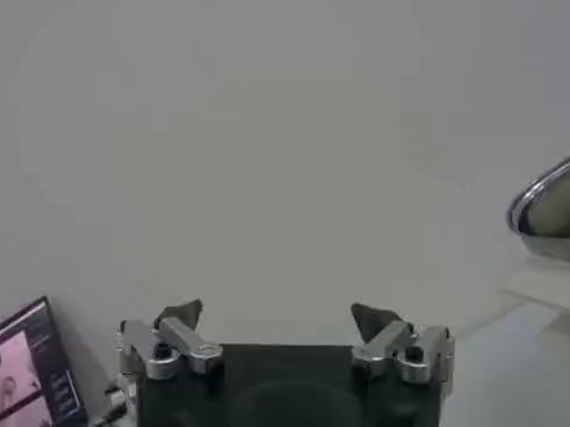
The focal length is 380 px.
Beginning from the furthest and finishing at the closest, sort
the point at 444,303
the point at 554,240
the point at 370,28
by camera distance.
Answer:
the point at 444,303
the point at 370,28
the point at 554,240

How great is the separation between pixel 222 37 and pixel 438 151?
39.9cm

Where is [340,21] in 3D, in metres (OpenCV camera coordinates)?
(0.087, -0.304, 0.611)

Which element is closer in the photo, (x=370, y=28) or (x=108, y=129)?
(x=370, y=28)

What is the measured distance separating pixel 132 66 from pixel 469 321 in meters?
0.723

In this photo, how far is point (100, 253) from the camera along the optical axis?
0.706 m

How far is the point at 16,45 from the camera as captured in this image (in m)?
0.656

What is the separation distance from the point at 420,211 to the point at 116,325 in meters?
0.599

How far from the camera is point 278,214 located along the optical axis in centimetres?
66.8

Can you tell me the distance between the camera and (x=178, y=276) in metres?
0.700

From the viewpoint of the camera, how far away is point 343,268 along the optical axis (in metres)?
0.672

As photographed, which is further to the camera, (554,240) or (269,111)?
(269,111)

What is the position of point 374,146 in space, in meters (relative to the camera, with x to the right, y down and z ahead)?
(0.145, -0.109, 0.639)

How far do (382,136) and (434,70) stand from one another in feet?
0.413

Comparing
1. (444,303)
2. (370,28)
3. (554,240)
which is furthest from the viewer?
(444,303)

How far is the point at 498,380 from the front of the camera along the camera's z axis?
534 millimetres

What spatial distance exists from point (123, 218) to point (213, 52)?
0.337 meters

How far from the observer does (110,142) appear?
0.672 m

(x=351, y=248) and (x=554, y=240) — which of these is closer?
(x=554, y=240)

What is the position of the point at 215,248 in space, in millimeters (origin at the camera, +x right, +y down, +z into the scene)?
(-126, 64, 687)

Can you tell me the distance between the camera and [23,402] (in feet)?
2.229

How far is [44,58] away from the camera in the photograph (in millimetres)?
656

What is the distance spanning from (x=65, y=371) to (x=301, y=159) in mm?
579
